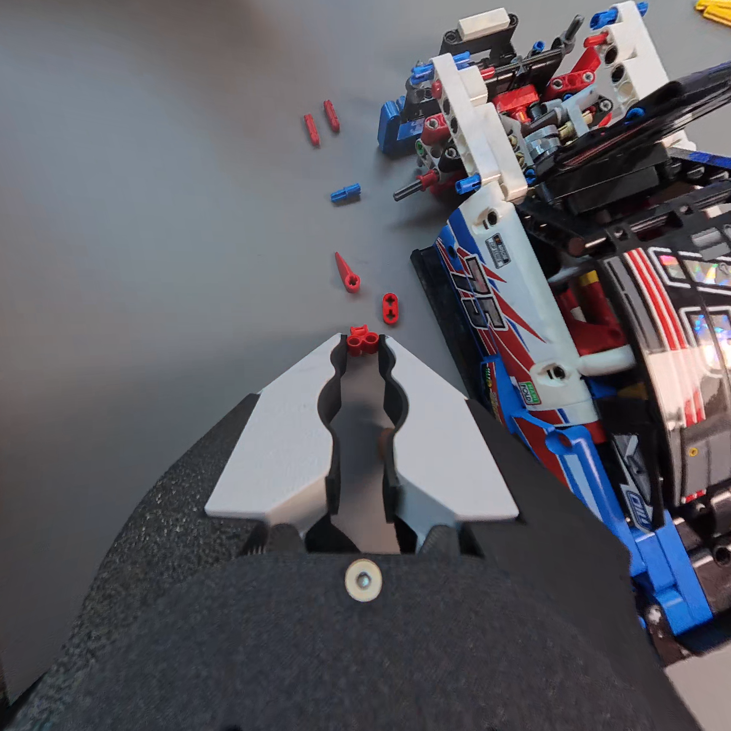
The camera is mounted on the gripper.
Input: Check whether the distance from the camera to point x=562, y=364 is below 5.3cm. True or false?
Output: False
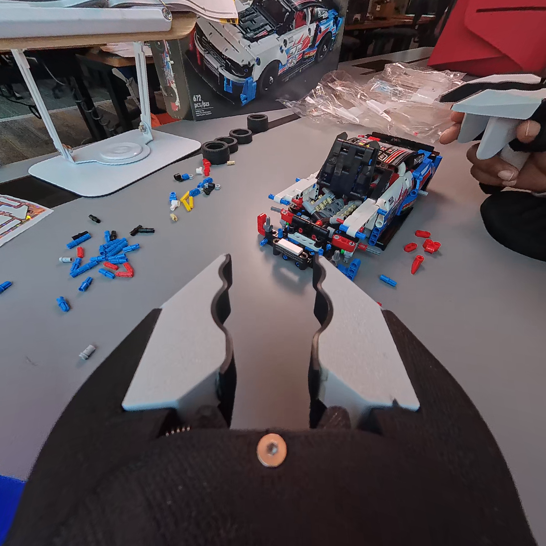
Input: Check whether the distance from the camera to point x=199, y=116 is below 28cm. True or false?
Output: False
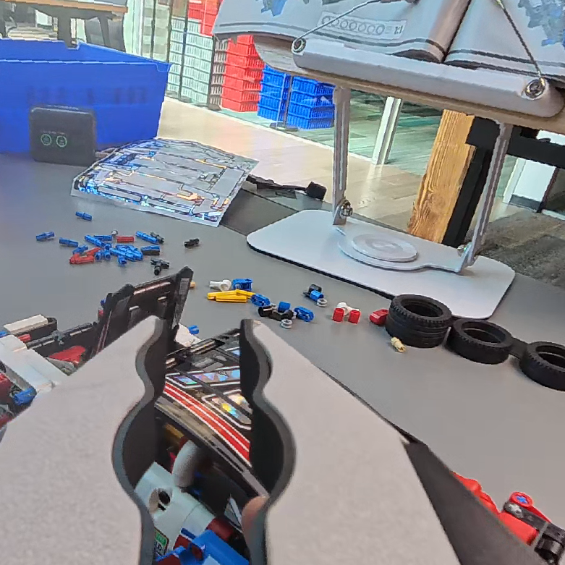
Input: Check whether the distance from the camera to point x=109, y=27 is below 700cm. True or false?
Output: True
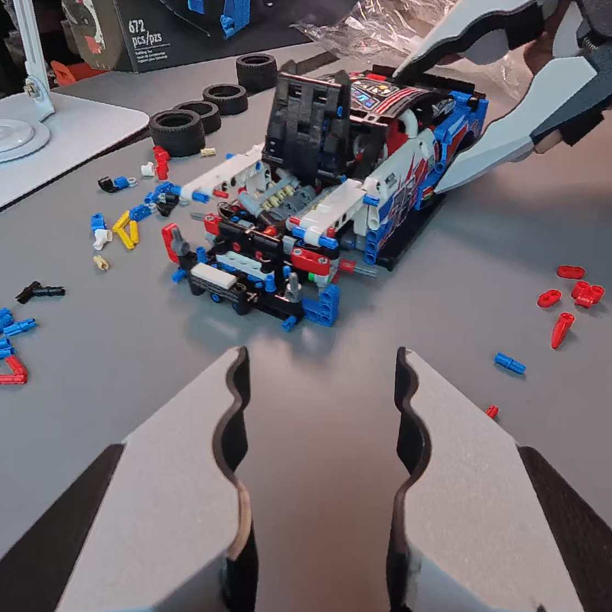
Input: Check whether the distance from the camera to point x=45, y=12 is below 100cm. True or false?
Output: False
